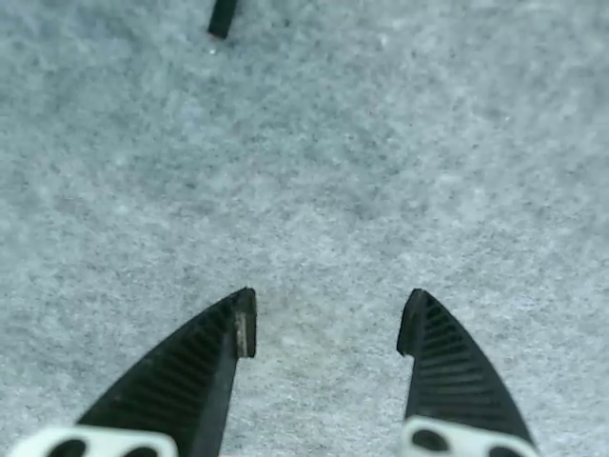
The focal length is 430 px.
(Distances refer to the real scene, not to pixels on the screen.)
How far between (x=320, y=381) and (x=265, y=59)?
134 mm

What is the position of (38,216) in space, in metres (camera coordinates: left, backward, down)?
(0.092, -0.153, -0.003)

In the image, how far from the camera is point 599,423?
0.195 meters

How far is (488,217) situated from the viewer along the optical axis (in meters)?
0.146

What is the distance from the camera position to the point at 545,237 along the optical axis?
0.149 meters

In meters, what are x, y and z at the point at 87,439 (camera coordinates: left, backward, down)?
(0.035, -0.071, 0.035)

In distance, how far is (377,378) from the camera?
18.6cm

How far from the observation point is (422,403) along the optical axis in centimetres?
8.4

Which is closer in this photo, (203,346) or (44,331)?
(203,346)

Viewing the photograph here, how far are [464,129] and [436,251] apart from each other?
1.73 inches

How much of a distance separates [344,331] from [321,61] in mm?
104

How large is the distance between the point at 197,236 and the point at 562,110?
0.404 ft

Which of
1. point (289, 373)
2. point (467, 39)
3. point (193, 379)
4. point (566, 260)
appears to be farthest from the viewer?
point (289, 373)

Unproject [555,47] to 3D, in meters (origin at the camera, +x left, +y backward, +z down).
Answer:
(-0.071, -0.120, -0.049)

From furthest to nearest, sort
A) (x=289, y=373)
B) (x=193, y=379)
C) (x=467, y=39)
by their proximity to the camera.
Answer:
1. (x=289, y=373)
2. (x=467, y=39)
3. (x=193, y=379)

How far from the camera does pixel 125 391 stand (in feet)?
0.278

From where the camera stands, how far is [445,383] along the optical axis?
89 mm

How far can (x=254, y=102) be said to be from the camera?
130mm

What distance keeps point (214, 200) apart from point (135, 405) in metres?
0.078

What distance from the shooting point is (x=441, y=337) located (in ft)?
0.341

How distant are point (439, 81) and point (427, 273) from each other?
6.8cm

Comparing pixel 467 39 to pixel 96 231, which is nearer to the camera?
pixel 467 39

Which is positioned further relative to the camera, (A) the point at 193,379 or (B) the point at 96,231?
(B) the point at 96,231
